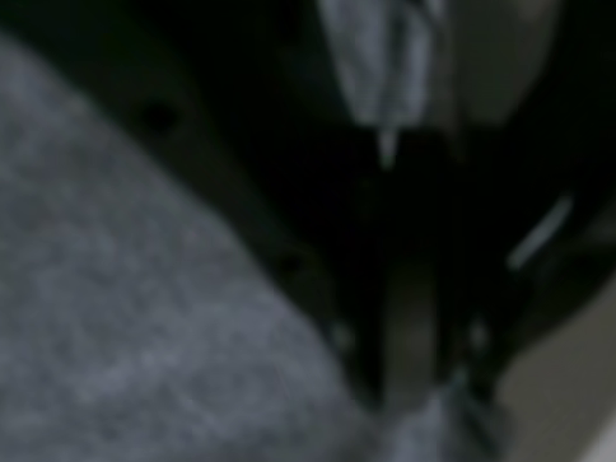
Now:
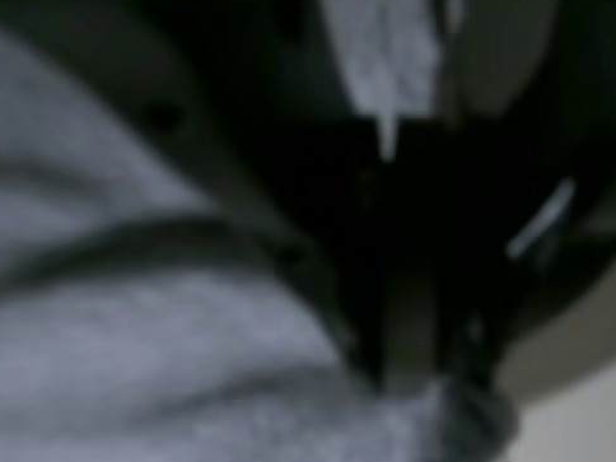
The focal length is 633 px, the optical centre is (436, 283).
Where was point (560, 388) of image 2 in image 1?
out of view
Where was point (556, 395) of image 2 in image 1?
out of view
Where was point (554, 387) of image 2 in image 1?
out of view
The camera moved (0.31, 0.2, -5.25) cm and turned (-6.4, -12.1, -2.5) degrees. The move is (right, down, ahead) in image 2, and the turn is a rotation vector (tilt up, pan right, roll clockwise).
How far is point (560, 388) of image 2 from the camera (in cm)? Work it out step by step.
Same point in image 1: out of view, so can't triangulate
Depth by eye: about 17.5 cm
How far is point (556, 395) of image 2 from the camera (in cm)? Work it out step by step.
Same point in image 1: out of view, so can't triangulate
Depth by eye: about 17.5 cm
